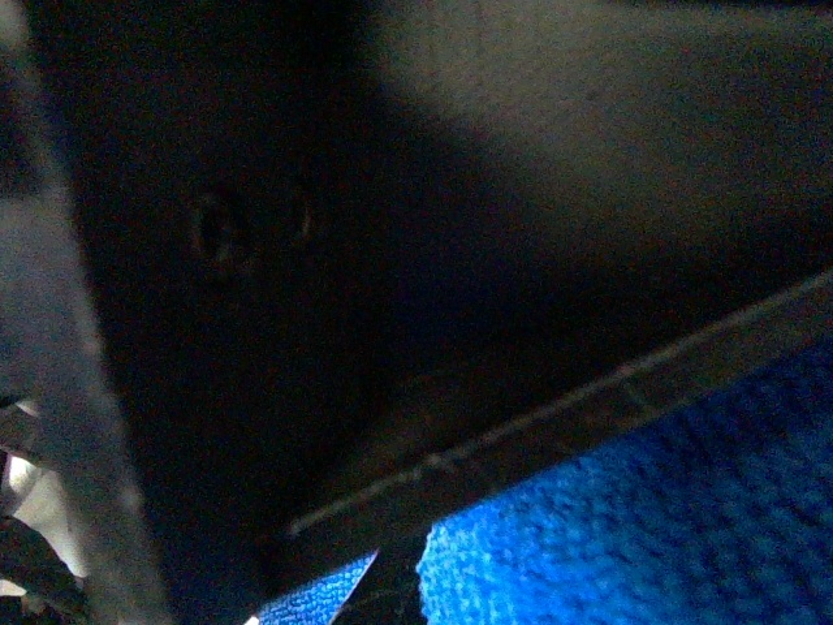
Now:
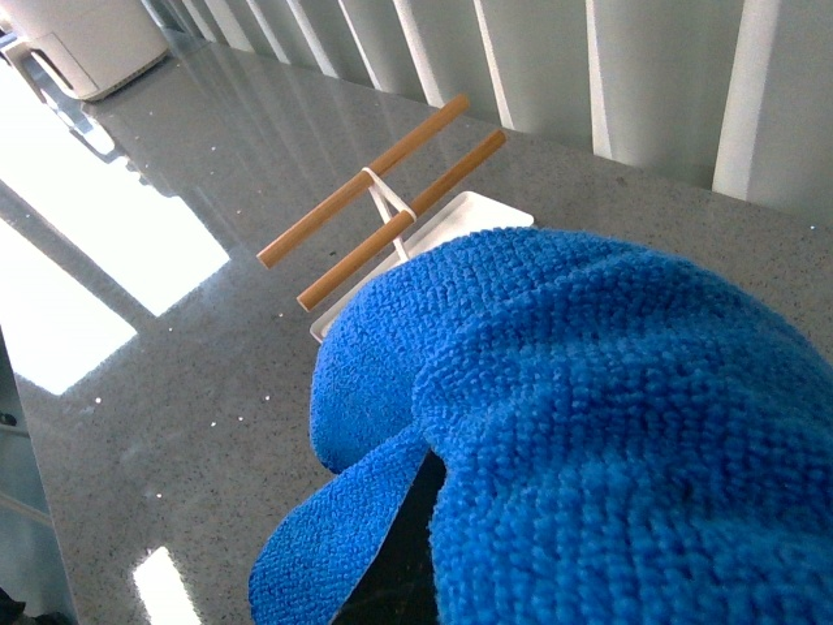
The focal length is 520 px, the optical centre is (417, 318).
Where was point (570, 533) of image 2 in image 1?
on the gripper
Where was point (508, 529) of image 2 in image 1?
on the gripper
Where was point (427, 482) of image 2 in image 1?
on the gripper
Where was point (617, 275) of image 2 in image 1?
moved
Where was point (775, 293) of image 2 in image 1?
out of view
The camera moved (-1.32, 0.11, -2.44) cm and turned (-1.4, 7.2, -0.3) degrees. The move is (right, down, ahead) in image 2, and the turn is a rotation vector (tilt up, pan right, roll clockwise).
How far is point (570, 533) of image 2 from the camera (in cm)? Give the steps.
In image 1: it moves with the camera, so can't triangulate
Depth ≈ 5.8 cm
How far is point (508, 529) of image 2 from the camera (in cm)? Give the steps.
In image 1: it moves with the camera, so can't triangulate
Depth ≈ 5.9 cm
